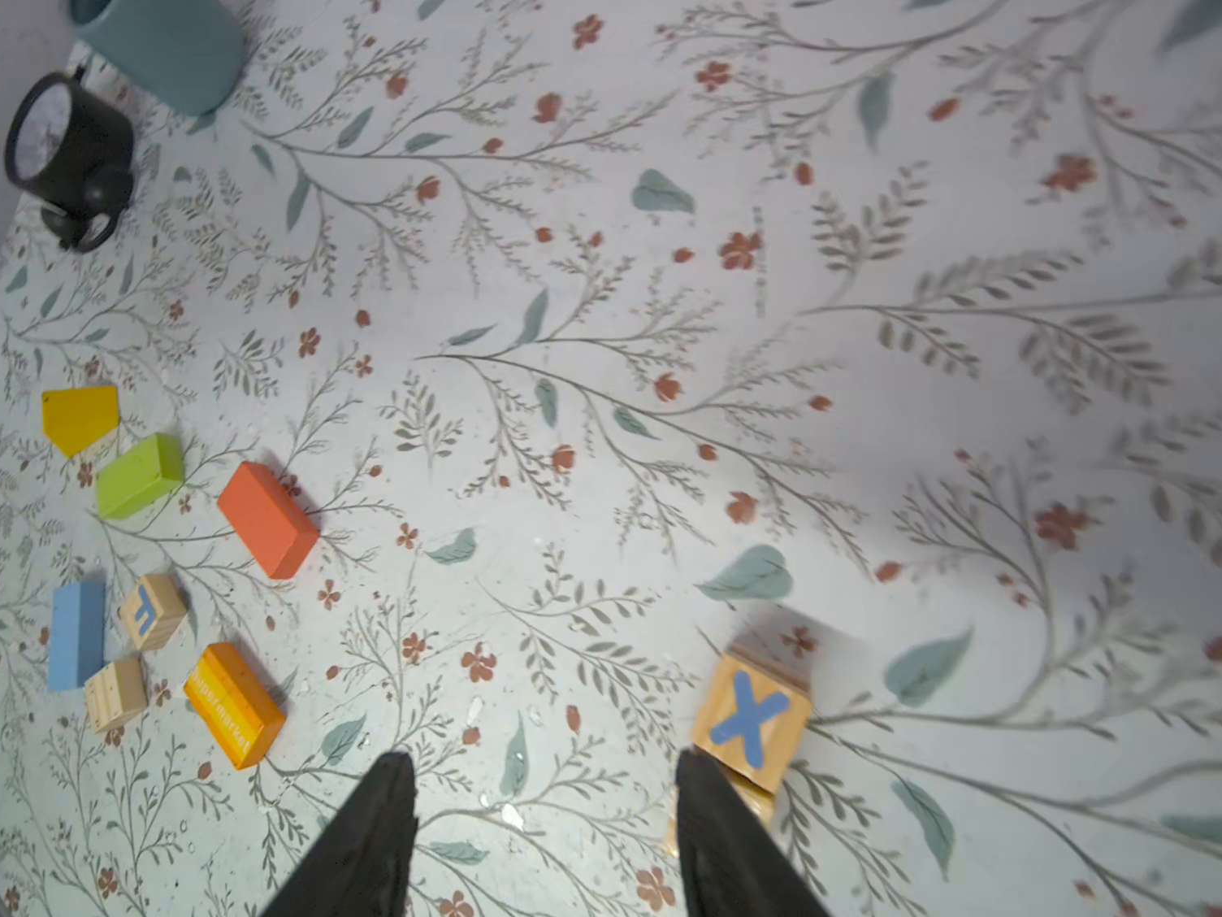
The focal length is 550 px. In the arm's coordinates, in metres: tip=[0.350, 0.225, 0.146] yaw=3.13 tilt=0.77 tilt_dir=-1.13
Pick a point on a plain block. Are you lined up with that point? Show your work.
Plain block: at (75, 652)
Where the gripper would land, going straight down: (672, 682)
Offset right in the picture: about -0.359 m
Offset up in the picture: about 0.003 m
Picture right, in the arm's axes = (cos(yaw), sin(yaw)) = (cos(3.13), sin(3.13)) = (-1.000, 0.012)
Picture up, in the arm's axes = (-sin(yaw), cos(yaw)) = (-0.012, -1.000)
Move = offset right * picture right + offset up * picture up = -0.359 * (-1.000, 0.012) + 0.003 * (-0.012, -1.000) = (0.359, -0.007) m
Target = tip + move = (0.350, 0.225) + (0.359, -0.007) = (0.709, 0.218) m
Length of the move = sqrt(0.359^2 + (-0.007)^2) = 0.359 m
Lined up (within 0.02 m)? 0.359 >= 0.02, so no
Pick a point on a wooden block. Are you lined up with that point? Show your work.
Wooden block: at (276, 530)
Where the gripper would land, going straight down: (672, 682)
Offset right in the picture: about -0.198 m
Offset up in the picture: about 0.065 m
Picture right, in the arm's axes = (cos(yaw), sin(yaw)) = (cos(3.13), sin(3.13)) = (-1.000, 0.012)
Picture up, in the arm's axes = (-sin(yaw), cos(yaw)) = (-0.012, -1.000)
Move = offset right * picture right + offset up * picture up = -0.198 * (-1.000, 0.012) + 0.065 * (-0.012, -1.000) = (0.197, -0.067) m
Target = tip + move = (0.350, 0.225) + (0.197, -0.067) = (0.547, 0.158) m
Length of the move = sqrt(0.197^2 + (-0.067)^2) = 0.208 m
Lined up (within 0.02 m)? 0.208 >= 0.02, so no
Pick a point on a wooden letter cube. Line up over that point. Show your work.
Wooden letter cube: at (152, 614)
Where the gripper would land, going straight down: (672, 682)
Offset right in the picture: about -0.291 m
Offset up in the picture: about 0.024 m
Picture right, in the arm's axes = (cos(yaw), sin(yaw)) = (cos(3.13), sin(3.13)) = (-1.000, 0.012)
Picture up, in the arm's axes = (-sin(yaw), cos(yaw)) = (-0.012, -1.000)
Move = offset right * picture right + offset up * picture up = -0.291 * (-1.000, 0.012) + 0.024 * (-0.012, -1.000) = (0.291, -0.027) m
Target = tip + move = (0.350, 0.225) + (0.291, -0.027) = (0.641, 0.198) m
Length of the move = sqrt(0.291^2 + (-0.027)^2) = 0.292 m
Lined up before moving (within 0.02 m)? 0.292 >= 0.02, so no
